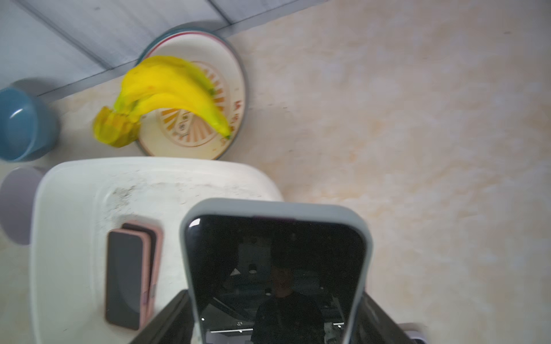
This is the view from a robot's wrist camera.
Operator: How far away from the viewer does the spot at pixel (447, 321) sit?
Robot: Around 248 millimetres
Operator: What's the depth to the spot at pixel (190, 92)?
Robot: Around 236 millimetres
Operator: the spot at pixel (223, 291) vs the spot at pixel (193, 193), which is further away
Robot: The spot at pixel (193, 193)
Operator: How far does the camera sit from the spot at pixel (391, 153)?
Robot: Around 262 millimetres
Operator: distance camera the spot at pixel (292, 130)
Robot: Around 286 millimetres
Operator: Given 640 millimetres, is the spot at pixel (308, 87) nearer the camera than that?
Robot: Yes
